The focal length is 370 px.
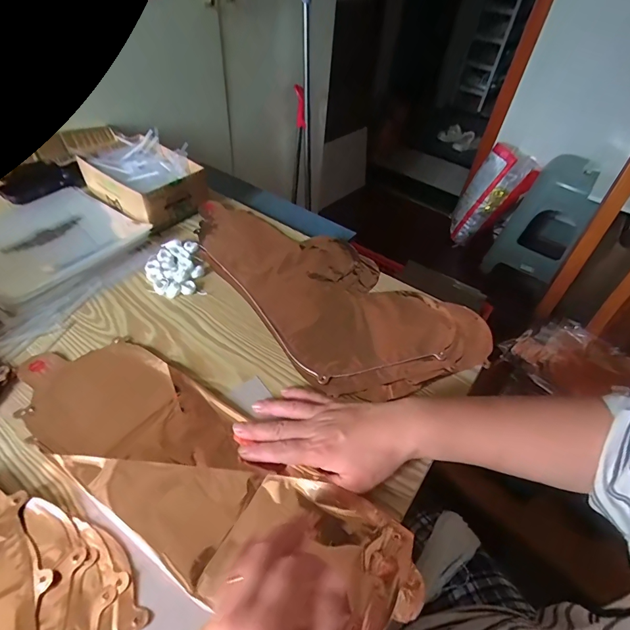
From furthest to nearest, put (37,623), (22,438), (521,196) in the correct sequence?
(521,196)
(22,438)
(37,623)

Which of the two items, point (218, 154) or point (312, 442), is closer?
point (312, 442)

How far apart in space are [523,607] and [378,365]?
334 millimetres

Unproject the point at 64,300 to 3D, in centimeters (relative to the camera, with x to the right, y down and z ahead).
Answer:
(-33.2, -2.0, 49.0)

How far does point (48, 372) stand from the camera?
41.5cm

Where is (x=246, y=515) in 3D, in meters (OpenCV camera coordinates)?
(-0.059, 0.173, 0.319)

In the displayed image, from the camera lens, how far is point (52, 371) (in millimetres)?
416

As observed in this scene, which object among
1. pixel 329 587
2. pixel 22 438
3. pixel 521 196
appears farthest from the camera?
pixel 521 196

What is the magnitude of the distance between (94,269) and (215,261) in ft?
0.56

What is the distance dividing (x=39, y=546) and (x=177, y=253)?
1.271ft

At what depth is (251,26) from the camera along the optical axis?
101.8 cm

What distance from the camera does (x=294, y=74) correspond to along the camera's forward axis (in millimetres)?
1113

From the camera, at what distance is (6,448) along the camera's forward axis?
357 millimetres

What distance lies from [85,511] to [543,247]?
2.13 metres

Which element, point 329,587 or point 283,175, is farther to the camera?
point 283,175

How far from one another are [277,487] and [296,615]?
12.2 cm

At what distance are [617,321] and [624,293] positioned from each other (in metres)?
0.06

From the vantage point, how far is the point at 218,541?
306 mm

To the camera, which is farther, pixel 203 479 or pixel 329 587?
pixel 203 479

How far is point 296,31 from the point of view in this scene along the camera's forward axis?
40.17 inches

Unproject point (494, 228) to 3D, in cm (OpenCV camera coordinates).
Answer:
(106.1, -51.0, 218.0)

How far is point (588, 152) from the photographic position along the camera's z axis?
200.5 cm

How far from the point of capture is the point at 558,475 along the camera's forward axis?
1.065ft
